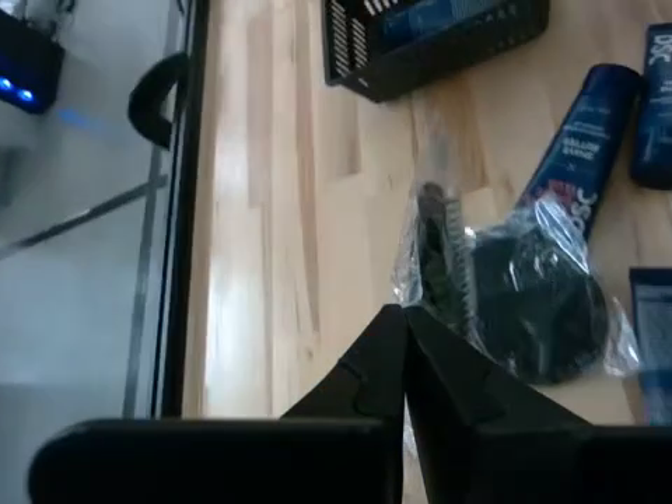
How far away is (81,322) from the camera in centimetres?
214.5

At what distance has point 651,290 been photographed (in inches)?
8.16

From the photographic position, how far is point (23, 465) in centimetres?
208.2

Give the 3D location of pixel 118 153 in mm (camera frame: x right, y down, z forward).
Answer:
(-1136, -517, 2437)

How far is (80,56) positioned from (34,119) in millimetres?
538

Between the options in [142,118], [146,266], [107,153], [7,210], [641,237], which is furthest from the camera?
[7,210]

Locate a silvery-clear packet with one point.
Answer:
(525, 286)

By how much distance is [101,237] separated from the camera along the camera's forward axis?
226.7 centimetres

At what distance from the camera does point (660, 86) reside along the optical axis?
0.746ft

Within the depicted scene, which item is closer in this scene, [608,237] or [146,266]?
[608,237]

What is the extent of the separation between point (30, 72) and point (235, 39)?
129.74 inches

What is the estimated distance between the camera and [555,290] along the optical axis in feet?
0.745

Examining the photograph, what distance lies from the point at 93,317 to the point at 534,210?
2.244m

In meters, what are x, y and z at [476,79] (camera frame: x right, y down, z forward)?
(0.099, -0.121, 0.313)

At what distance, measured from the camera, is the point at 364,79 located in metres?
0.314

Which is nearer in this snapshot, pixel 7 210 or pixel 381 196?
pixel 381 196

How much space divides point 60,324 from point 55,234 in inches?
22.76

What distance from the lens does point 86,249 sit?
2319 millimetres
